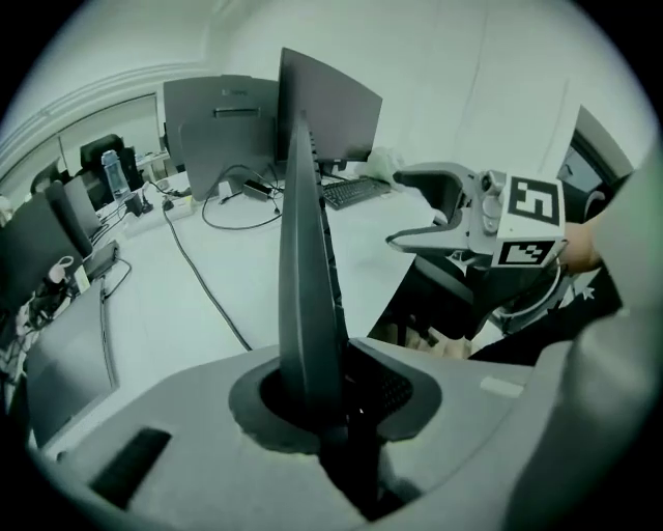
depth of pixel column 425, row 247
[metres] 0.145 metres
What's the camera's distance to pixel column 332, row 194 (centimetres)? 52.8 centimetres
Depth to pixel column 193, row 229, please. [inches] 12.5 inches
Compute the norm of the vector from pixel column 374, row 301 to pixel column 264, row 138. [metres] 0.588 metres
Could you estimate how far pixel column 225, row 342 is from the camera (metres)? 0.176 metres
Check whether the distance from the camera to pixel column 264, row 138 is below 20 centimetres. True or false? False
